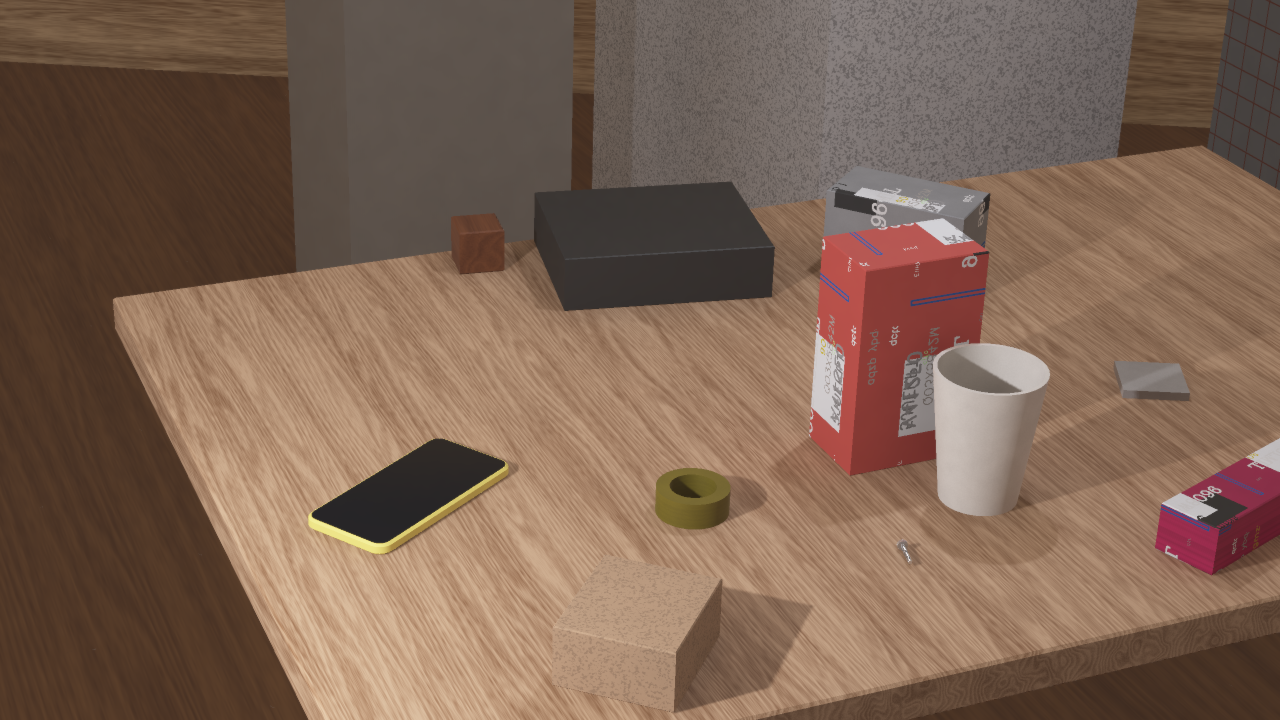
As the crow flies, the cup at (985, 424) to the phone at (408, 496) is 0.4 metres.
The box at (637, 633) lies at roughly 1.3 metres from the camera.
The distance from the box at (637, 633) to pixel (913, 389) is 0.3 metres.
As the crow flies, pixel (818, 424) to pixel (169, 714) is 1.3 metres.
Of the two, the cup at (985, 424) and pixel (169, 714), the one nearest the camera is the cup at (985, 424).
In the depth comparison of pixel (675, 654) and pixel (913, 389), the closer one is pixel (675, 654).
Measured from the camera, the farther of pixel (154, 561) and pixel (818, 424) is pixel (154, 561).
